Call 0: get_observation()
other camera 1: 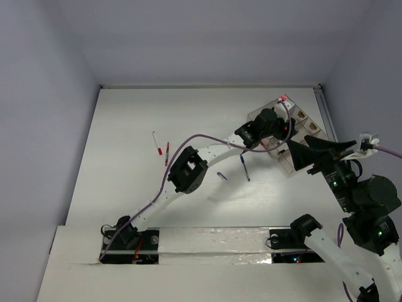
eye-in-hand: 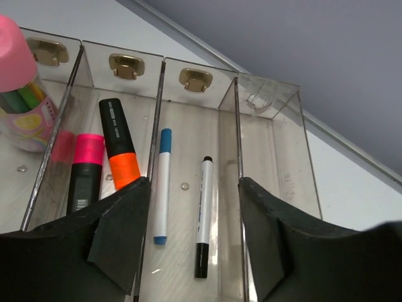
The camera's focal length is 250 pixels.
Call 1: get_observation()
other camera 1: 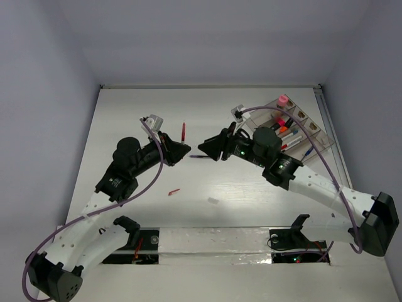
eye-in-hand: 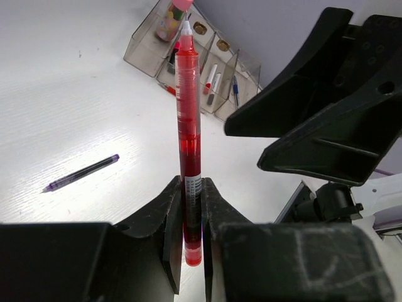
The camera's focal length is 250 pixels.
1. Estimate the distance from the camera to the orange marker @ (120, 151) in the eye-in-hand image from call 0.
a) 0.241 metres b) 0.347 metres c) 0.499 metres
a) 0.241 metres
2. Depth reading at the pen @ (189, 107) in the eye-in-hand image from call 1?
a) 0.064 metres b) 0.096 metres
b) 0.096 metres
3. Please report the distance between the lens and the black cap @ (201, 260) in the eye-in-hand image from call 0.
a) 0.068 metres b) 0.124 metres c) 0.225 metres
c) 0.225 metres
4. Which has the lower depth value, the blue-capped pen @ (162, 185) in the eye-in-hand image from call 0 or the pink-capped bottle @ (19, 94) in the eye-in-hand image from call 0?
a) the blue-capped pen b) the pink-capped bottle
b) the pink-capped bottle
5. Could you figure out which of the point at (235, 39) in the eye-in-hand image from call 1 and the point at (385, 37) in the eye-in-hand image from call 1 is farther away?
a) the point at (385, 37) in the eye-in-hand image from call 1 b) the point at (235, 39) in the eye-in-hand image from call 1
b) the point at (235, 39) in the eye-in-hand image from call 1
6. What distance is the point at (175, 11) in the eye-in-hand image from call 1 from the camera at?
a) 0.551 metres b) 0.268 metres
a) 0.551 metres
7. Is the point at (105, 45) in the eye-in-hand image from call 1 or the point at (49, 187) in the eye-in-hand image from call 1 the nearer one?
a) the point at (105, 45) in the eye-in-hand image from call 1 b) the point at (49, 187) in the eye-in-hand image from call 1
b) the point at (49, 187) in the eye-in-hand image from call 1
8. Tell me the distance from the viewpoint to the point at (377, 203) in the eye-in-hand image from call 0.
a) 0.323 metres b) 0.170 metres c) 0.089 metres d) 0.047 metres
a) 0.323 metres
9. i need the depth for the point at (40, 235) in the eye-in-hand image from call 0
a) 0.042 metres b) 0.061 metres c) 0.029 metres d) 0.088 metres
b) 0.061 metres
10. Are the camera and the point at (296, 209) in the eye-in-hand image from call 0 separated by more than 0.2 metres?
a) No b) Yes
a) No
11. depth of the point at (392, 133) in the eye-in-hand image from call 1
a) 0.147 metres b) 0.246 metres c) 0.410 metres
a) 0.147 metres
